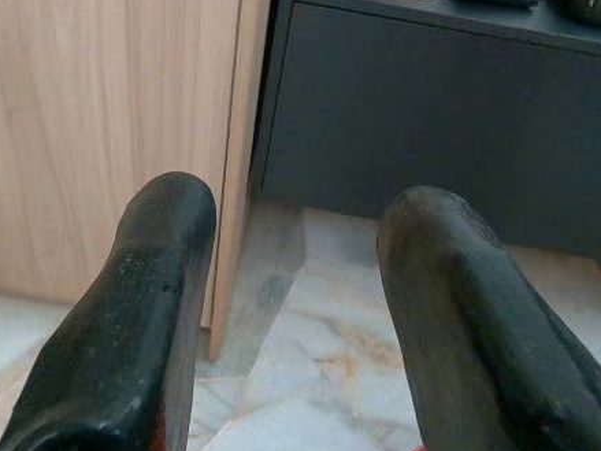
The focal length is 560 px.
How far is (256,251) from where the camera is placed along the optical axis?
110.8cm

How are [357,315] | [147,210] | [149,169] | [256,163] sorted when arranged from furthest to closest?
1. [357,315]
2. [256,163]
3. [149,169]
4. [147,210]

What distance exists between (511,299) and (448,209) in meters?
0.028

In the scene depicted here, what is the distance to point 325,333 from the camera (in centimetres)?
99.9

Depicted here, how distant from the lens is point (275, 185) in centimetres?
84.9

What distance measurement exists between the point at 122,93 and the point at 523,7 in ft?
1.660

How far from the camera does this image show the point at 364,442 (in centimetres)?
87.0

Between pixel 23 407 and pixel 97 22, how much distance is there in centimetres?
52.1

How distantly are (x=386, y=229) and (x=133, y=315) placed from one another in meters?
0.059

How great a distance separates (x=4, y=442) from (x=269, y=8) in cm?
64.0

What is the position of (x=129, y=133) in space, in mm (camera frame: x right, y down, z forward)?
(-188, -101, 598)

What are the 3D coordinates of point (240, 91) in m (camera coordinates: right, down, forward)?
(-0.061, -0.135, 0.552)

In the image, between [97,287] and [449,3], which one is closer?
[97,287]

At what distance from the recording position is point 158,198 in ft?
0.307

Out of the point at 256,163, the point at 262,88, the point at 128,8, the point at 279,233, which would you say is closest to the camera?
the point at 128,8

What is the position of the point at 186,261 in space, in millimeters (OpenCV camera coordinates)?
(-16, 5, 76)

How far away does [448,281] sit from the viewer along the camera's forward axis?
0.252 feet

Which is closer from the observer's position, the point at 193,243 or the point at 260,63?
the point at 193,243

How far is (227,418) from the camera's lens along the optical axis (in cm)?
85.3

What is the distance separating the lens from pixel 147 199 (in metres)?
0.094

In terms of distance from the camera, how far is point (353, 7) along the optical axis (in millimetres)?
650

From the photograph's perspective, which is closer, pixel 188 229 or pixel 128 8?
pixel 188 229

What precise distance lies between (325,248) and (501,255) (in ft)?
3.520
